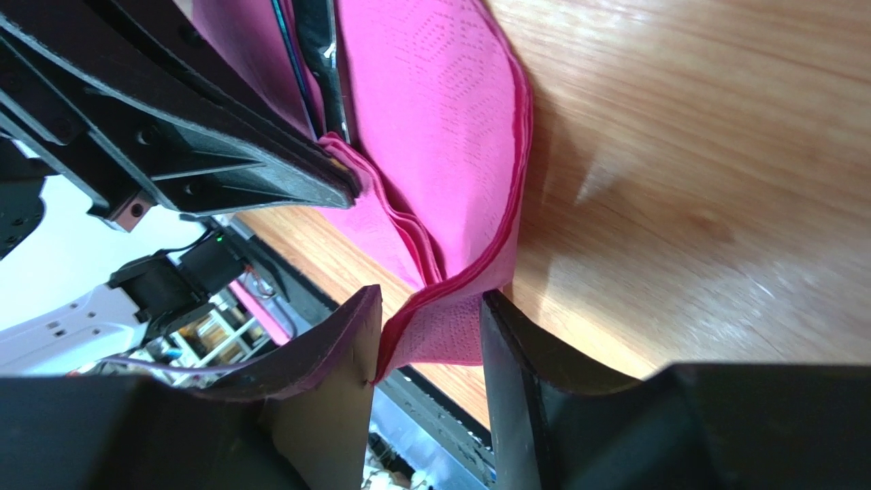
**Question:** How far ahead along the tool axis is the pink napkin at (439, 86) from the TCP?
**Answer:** About 2.7 centimeters.

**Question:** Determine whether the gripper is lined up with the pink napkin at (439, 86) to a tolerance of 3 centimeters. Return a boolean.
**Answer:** false

